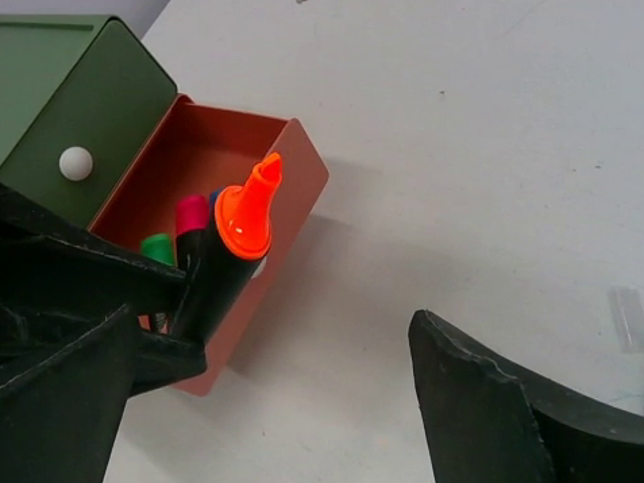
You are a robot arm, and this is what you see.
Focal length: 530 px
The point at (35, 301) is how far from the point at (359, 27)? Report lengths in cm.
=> 49.1
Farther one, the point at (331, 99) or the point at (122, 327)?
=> point at (331, 99)
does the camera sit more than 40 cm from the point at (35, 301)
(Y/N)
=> N
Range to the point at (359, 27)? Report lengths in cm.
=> 57.8
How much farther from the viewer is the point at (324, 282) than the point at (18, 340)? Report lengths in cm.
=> 30.1
